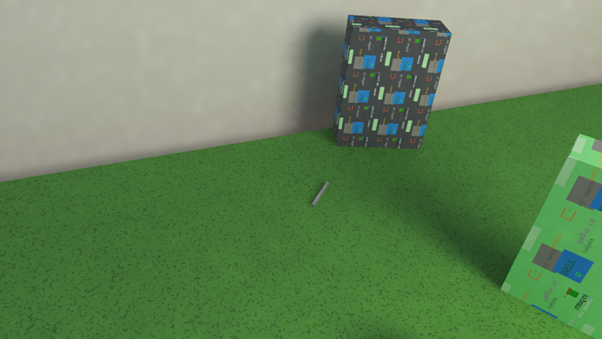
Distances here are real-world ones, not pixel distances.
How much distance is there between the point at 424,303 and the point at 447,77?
62.2 cm

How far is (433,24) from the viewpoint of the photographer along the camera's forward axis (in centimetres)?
74.7

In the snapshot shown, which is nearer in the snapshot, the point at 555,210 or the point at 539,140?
the point at 555,210

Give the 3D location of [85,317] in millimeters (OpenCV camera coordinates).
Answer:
(-239, 164, 516)

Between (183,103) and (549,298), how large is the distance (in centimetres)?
62.6

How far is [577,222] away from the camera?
0.496 metres

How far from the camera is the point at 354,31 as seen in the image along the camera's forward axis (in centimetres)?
71.1

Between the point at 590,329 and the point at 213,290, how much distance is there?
0.445 m

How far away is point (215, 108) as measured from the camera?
0.846 m

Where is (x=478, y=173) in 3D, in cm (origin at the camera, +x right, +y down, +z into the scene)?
(30.4, 0.8, 80.0)

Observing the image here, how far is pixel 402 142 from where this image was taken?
0.836m

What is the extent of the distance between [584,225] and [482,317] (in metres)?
0.158

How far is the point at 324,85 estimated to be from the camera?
0.914m

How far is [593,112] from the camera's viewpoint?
1.024 meters

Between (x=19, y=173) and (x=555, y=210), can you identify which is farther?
(x=19, y=173)

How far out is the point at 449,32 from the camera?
72.1 centimetres

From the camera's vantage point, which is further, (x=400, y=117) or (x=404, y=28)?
(x=400, y=117)
